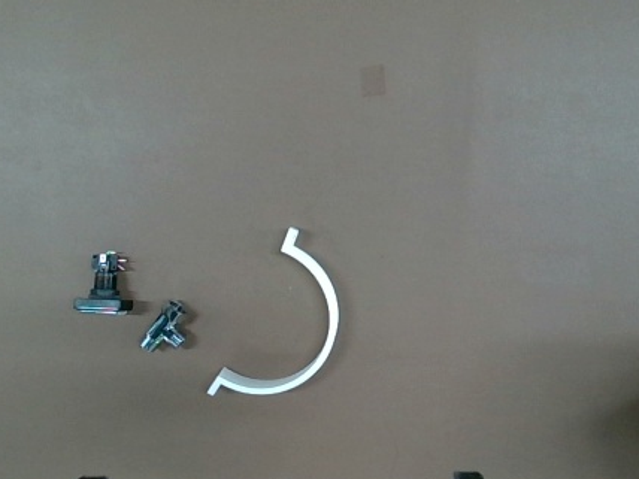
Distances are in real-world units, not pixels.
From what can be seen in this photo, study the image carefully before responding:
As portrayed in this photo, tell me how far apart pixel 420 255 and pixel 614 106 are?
0.775ft

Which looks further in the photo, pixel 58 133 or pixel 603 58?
pixel 58 133

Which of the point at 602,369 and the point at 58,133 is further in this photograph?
the point at 58,133

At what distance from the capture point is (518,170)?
1.895 ft

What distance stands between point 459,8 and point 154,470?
0.583 meters

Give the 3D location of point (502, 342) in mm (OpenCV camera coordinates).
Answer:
(188, 106, 589)

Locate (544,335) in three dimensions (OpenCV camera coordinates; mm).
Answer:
(229, 98, 584)

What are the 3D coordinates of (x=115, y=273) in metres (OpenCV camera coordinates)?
(-0.218, 0.037, 0.618)

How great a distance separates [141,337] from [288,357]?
0.534 ft

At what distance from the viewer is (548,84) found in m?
0.570

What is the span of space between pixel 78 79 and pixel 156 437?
39.4 cm

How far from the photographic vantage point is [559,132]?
0.572 metres

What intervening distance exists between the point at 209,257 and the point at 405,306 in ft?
0.692

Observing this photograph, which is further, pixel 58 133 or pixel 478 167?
pixel 58 133

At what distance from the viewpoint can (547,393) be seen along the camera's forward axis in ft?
1.926

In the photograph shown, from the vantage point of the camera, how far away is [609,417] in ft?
1.911

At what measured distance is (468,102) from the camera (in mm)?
578

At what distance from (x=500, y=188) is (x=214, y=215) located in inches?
11.56

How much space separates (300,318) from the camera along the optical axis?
1.989 ft

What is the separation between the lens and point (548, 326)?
1.913 feet

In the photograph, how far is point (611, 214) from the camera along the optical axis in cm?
57.1
